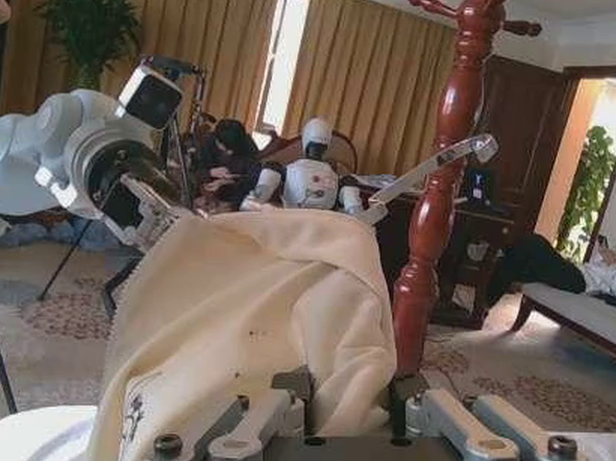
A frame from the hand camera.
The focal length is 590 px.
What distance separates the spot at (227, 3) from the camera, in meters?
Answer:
5.131 m
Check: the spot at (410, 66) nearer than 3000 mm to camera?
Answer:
No
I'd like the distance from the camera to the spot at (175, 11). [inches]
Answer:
196.8 in
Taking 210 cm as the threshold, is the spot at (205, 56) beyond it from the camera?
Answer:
Yes
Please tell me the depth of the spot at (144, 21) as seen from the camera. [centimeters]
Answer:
492.4 cm
